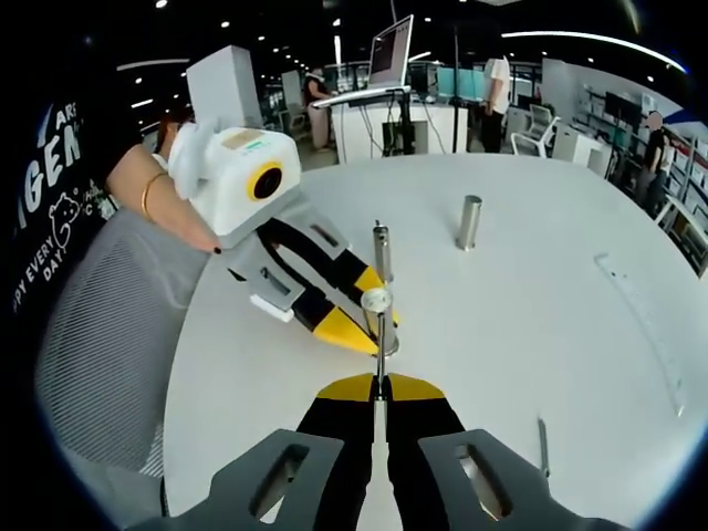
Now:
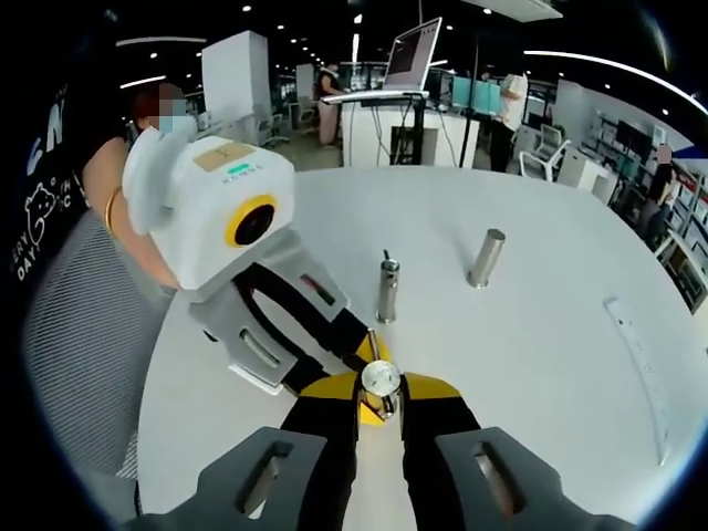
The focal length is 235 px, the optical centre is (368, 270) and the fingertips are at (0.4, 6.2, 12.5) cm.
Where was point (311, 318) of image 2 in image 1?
[318, 259]
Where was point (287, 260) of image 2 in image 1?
[298, 214]
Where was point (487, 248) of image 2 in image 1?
[467, 212]
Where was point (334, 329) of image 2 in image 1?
[337, 266]
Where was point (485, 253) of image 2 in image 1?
[467, 218]
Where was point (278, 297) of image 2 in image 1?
[292, 244]
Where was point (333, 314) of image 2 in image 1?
[336, 254]
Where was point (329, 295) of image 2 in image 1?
[333, 240]
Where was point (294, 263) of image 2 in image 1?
[305, 217]
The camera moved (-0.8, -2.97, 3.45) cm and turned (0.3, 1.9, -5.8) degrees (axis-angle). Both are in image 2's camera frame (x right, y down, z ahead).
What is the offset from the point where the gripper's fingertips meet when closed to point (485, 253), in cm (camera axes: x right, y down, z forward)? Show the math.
Match in image 1: (467, 218)
Lens distortion: too large to triangulate
Depth ≈ 20.6 cm
Right of the camera ≈ 11.2 cm
Down from the camera ≈ -1.6 cm
From the fingertips = (right, down, depth) - fingertips = (11.2, -1.6, 20.6) - (0.4, 6.2, 12.5) = (10.8, -7.8, 8.1) cm
If I closed now, would that point be between the fingertips? no
